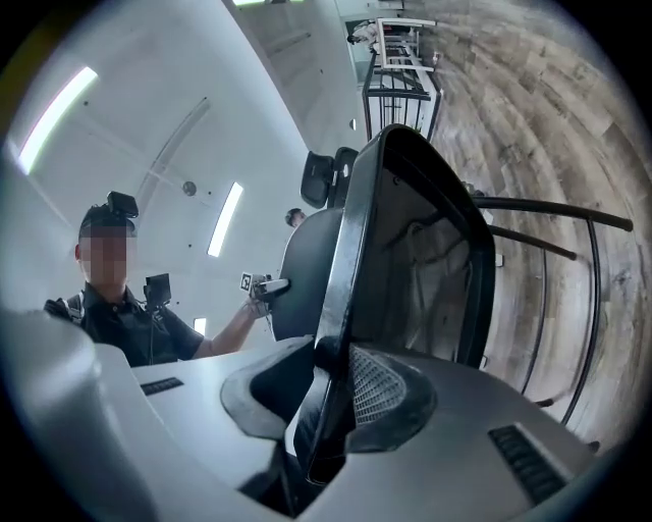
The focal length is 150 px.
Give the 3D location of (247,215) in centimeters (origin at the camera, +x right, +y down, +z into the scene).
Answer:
(-190.9, -99.7, 324.1)

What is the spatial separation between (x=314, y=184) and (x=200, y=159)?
8.982 feet

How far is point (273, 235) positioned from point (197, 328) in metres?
3.07

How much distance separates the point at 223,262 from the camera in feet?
9.43

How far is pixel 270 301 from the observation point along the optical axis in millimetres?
464

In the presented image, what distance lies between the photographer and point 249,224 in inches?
132.12

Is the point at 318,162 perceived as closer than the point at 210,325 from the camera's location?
Yes

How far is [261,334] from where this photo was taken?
4.30 m

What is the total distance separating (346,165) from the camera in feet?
2.77

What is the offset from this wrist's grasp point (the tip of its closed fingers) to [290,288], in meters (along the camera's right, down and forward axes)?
(-0.106, 0.032, 0.329)

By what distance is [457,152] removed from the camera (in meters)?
0.96

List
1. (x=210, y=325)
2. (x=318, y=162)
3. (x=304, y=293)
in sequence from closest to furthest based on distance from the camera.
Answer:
1. (x=304, y=293)
2. (x=318, y=162)
3. (x=210, y=325)

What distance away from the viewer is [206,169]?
6.817 ft

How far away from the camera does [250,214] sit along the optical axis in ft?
10.90

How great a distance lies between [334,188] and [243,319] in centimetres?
79.0

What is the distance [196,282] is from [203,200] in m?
1.52

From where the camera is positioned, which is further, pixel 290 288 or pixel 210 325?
pixel 210 325

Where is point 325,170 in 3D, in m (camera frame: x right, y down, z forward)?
(-0.023, -0.501, 0.805)

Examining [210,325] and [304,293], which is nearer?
[304,293]

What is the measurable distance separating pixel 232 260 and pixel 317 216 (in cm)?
342.4

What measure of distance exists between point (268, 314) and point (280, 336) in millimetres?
84

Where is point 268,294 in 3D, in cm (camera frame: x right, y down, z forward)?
(-19.2, 11.2, 45.8)

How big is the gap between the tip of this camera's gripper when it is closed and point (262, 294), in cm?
41.0

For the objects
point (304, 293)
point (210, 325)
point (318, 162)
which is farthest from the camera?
point (210, 325)

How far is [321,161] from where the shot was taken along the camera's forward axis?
0.79m

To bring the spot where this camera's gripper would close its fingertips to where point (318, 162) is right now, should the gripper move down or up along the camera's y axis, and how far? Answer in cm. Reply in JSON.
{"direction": "up", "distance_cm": 59.4}
